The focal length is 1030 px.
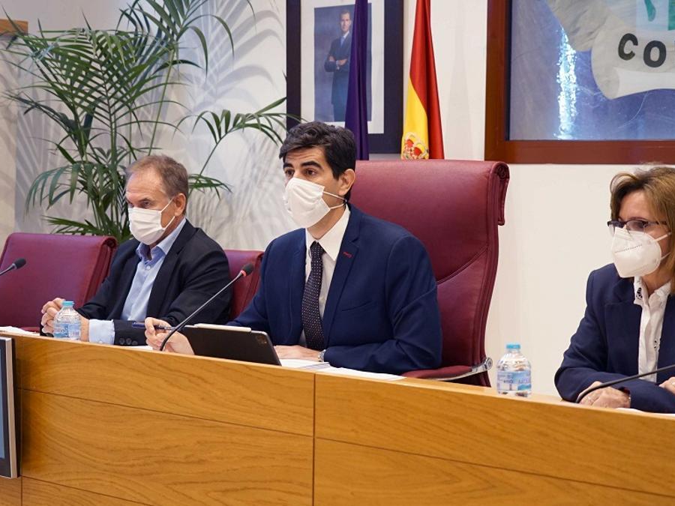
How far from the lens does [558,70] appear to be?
3.72 m

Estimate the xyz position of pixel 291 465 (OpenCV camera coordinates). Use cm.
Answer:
(-9, 41, 201)

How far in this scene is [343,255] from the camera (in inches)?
114

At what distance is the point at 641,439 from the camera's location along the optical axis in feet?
5.30

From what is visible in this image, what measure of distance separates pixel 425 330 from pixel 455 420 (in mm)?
919

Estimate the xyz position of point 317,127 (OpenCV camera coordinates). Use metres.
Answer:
(-0.06, -0.36, 2.93)

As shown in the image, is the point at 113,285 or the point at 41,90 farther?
the point at 41,90

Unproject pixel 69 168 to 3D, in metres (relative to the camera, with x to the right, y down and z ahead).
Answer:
(-1.19, -0.38, 4.58)

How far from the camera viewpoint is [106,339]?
317cm

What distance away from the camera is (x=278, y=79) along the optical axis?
14.5 feet

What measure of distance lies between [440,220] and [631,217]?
70 cm

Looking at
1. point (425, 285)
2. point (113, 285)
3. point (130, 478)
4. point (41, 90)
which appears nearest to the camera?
point (130, 478)

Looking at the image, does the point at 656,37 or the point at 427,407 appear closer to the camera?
the point at 427,407

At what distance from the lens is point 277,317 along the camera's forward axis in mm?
3007

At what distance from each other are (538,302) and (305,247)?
1172 mm

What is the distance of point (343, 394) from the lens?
195 centimetres

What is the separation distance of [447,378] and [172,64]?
232cm

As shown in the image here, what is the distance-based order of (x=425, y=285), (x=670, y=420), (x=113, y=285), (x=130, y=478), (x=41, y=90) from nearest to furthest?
(x=670, y=420) < (x=130, y=478) < (x=425, y=285) < (x=113, y=285) < (x=41, y=90)

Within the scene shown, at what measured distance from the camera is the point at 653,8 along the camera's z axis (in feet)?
11.4

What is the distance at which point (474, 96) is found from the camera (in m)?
3.89

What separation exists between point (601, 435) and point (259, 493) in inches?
28.6

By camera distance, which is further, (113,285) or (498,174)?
(113,285)

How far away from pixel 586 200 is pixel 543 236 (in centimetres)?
21
